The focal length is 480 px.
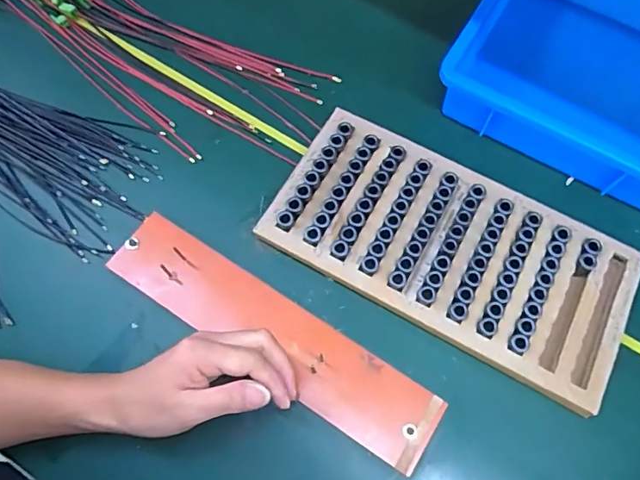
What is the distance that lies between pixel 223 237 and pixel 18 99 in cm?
26.8

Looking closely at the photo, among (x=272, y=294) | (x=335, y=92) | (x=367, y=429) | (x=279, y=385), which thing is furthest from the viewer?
(x=335, y=92)

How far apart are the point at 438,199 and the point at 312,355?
200 millimetres

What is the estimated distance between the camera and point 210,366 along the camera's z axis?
37.1 cm

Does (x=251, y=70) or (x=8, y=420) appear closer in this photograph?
(x=8, y=420)

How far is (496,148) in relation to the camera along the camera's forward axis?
54.3cm

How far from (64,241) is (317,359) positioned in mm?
275

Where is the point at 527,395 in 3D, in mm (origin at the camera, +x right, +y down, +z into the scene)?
(196, 147, 442)

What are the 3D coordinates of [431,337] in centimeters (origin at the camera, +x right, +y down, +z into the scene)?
(11.0, 9.6, 46.7)

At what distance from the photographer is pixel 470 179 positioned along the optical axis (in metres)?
0.503

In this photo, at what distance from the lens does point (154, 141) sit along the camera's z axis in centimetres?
53.6

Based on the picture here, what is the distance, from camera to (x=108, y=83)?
0.557m

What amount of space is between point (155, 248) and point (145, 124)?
0.151m

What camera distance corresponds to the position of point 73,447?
16.97 inches

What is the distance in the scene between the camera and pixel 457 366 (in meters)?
0.453

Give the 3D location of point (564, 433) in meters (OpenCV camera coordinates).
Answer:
(0.227, 0.179, 0.433)

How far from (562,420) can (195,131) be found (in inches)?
18.72

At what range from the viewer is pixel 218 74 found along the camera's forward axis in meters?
0.575

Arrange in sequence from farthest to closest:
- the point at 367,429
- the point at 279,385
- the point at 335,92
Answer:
the point at 335,92, the point at 367,429, the point at 279,385

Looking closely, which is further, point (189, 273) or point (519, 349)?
point (189, 273)

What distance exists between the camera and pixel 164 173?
52.6cm

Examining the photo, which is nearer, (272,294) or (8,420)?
(8,420)

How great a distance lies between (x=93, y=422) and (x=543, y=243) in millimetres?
426
